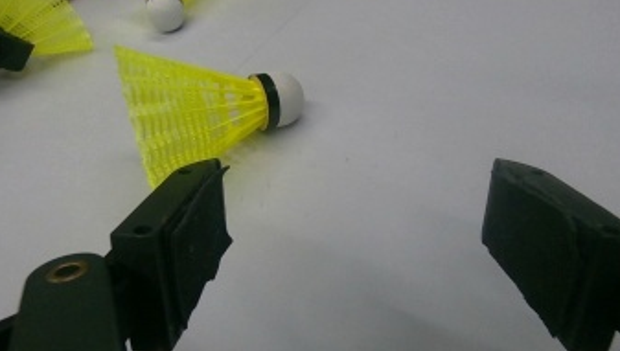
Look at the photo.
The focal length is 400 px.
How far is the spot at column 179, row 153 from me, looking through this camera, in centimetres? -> approx. 15.5 centimetres
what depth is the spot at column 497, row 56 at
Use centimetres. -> approx. 20.7 centimetres
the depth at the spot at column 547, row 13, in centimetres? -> approx. 22.8 centimetres
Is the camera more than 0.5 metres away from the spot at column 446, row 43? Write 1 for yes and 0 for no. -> 0
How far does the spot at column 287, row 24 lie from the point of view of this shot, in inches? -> approx. 10.9 inches
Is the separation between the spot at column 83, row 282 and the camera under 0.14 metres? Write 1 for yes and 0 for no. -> 1
